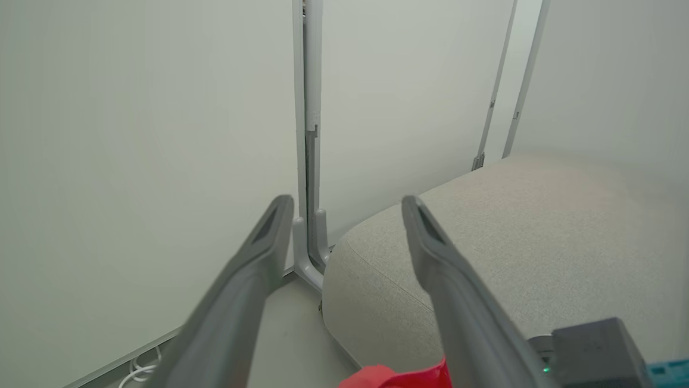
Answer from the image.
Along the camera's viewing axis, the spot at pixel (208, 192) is 25in out.
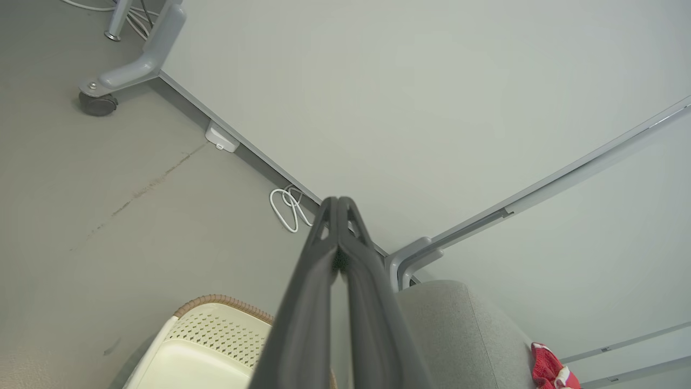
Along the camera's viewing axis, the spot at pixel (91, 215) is 17in out.
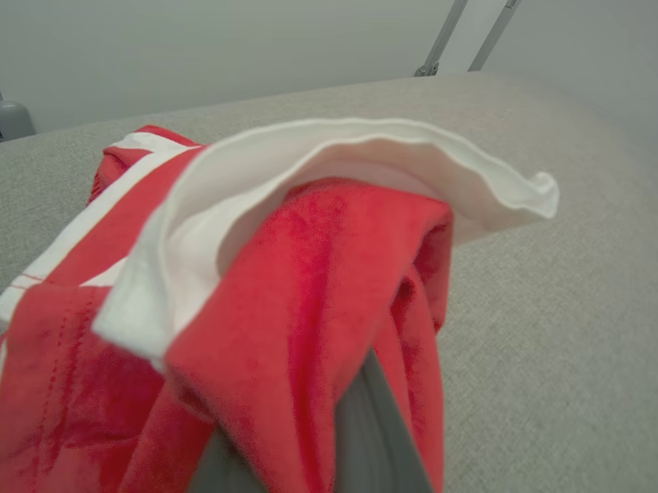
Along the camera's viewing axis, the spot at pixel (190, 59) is 21in out.
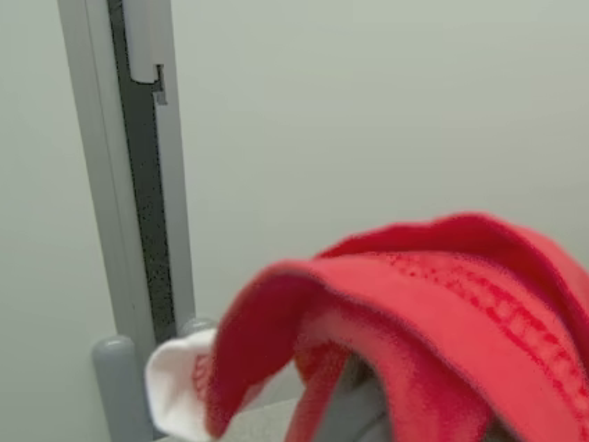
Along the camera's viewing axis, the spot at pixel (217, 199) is 25in out.
